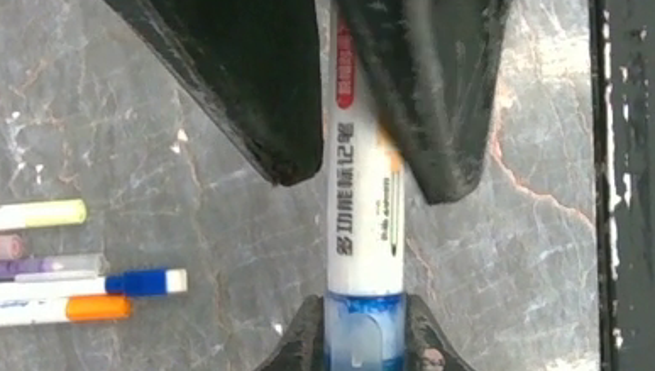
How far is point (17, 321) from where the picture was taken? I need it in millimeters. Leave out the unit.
382

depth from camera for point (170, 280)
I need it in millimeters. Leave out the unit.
370

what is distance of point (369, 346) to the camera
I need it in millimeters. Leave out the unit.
101

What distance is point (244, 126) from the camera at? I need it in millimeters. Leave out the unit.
110

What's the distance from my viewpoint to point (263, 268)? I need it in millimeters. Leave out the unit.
374

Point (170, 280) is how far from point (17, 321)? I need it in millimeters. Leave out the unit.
84

